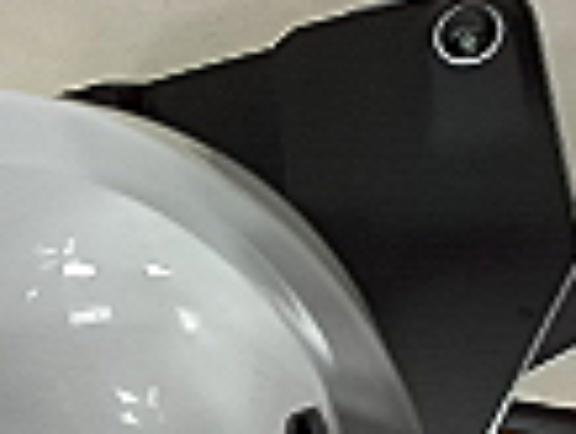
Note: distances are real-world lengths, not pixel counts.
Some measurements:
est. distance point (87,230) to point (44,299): 0.03 metres
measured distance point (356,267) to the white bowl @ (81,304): 0.27 metres
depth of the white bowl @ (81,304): 0.16 metres
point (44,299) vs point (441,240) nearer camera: Point (44,299)
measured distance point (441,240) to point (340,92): 0.16 metres
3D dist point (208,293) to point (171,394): 0.04 metres
